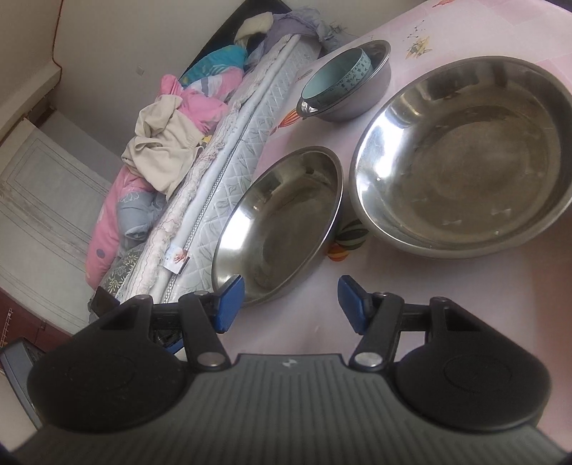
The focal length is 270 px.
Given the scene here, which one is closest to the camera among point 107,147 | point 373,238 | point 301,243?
point 373,238

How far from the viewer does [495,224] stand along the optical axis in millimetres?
134

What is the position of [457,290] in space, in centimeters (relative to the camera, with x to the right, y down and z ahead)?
(10.3, 4.4, 13.6)

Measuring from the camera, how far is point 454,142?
0.190 meters

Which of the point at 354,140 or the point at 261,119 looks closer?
the point at 354,140

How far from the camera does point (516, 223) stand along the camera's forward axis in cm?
12.1

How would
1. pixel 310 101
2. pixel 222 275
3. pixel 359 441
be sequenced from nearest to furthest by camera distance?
pixel 359 441
pixel 222 275
pixel 310 101

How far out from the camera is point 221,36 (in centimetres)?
167.3

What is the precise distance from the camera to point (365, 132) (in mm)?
234

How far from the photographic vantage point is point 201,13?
5.148 ft

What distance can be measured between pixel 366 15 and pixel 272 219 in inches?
72.24

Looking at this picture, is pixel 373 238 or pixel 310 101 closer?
pixel 373 238

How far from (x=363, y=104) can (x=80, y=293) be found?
2989 millimetres

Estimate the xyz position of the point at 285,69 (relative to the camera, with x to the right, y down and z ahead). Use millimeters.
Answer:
(-21, -709, 1140)

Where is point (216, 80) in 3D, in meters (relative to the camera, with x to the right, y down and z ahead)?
(-0.367, -0.693, 1.185)

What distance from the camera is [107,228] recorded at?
1.120m

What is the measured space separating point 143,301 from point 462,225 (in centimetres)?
18.5

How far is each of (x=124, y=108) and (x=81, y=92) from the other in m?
0.781

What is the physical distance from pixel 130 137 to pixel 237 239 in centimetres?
345.1

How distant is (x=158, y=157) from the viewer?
37.33 inches

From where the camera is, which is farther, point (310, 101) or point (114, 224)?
point (114, 224)

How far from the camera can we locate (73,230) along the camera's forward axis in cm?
216.5

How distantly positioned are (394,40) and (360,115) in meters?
0.231
